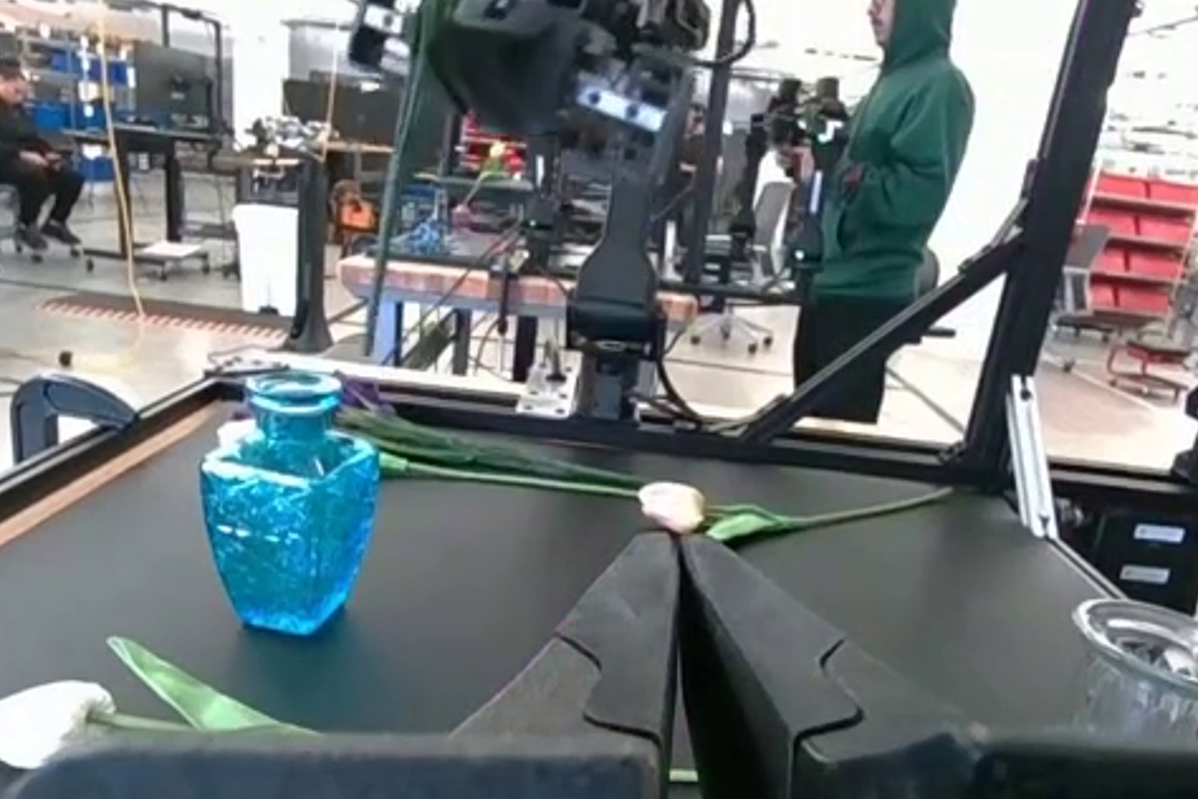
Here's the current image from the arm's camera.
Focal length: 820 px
Input: From the camera's own point of view, is the leaf at (205, 706) toward its right or left?
[a] right
[b] left
Output: [b]
Input: Someone behind the camera is looking at the blue vase at (289, 479). Which way should they turn their head to see the white tulip at (21, 729), right or left?
[a] left
[b] right
Output: [a]
Input: Stitching this image onto the right end of a panorama, would the white tulip at (21, 729) sit nearer the stitch line than the far edge?
[a] no
[b] yes
Output: [b]
Input: Sliding a ruler held flat across the picture from its top edge downward, which of the blue vase at (289, 479) or the white tulip at (21, 729) does the ruler reach first?
[a] the blue vase
[b] the white tulip
Output: [a]
